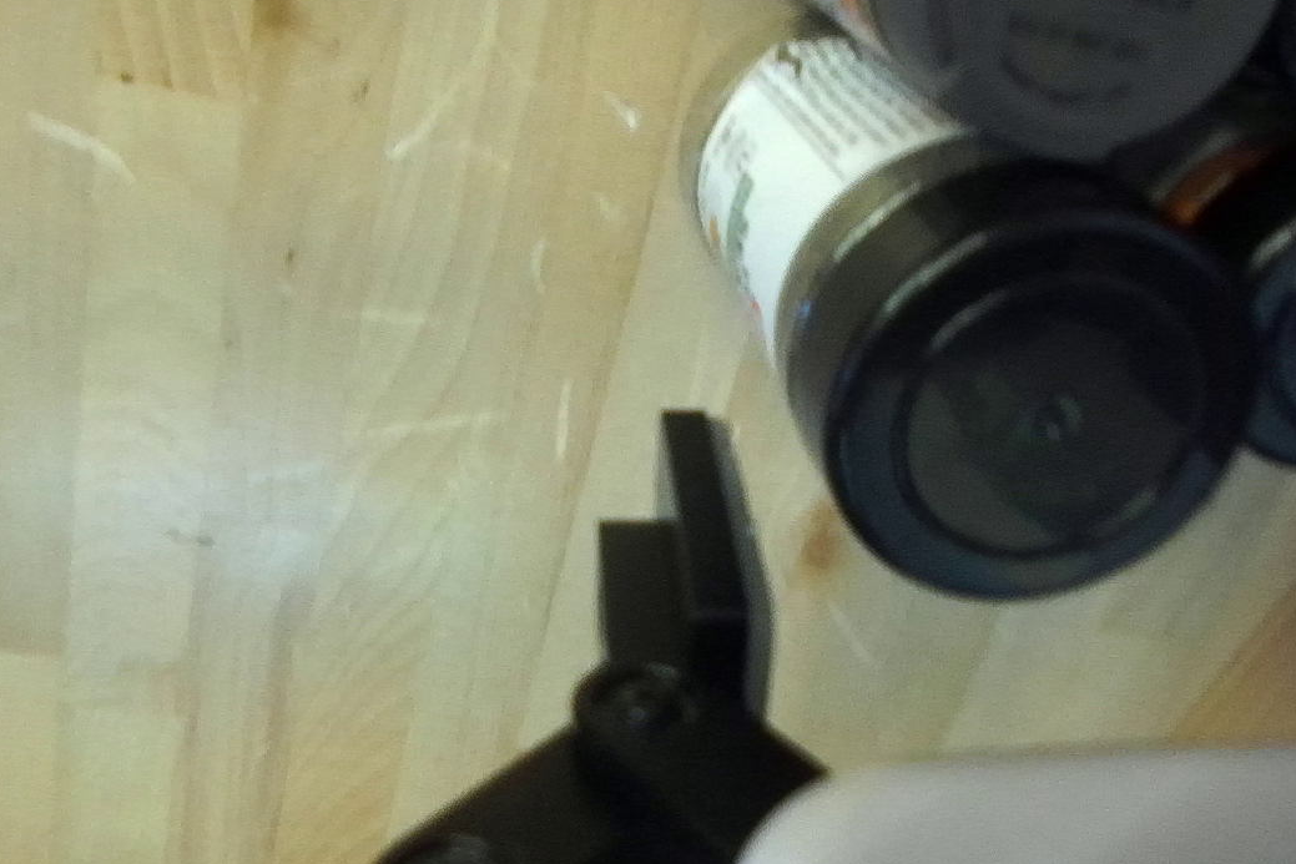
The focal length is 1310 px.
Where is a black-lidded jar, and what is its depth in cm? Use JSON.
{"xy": [1009, 345], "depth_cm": 15.7}
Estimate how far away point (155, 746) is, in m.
0.334
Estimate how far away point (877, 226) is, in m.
0.165
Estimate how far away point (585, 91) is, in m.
0.266
